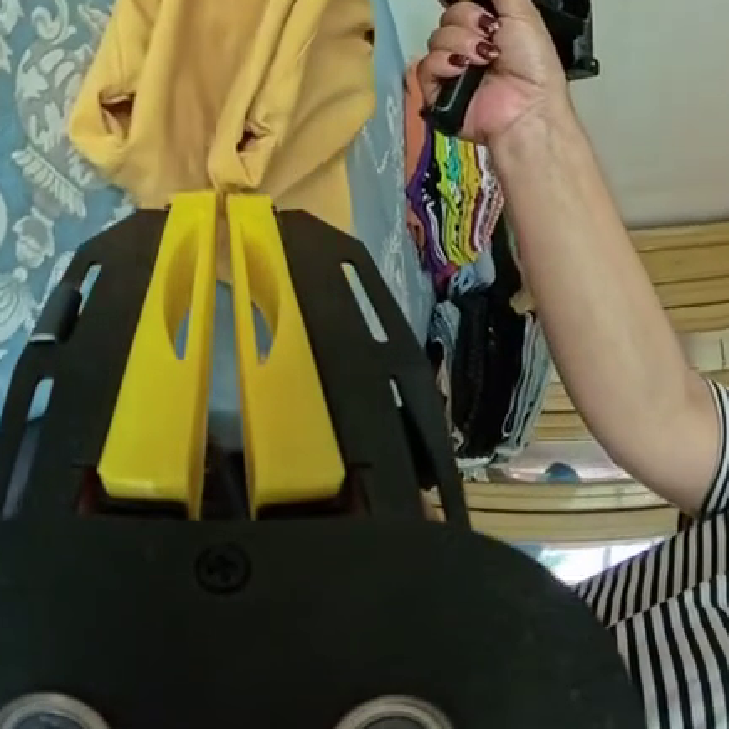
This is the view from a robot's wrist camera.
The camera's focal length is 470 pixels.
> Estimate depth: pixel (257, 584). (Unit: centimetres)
5.6
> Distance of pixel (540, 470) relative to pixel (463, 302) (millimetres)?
1109
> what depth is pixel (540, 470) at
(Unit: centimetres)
255.6
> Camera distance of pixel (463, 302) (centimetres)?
206.2
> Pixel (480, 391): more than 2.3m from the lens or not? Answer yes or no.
no
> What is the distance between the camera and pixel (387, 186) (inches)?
46.5
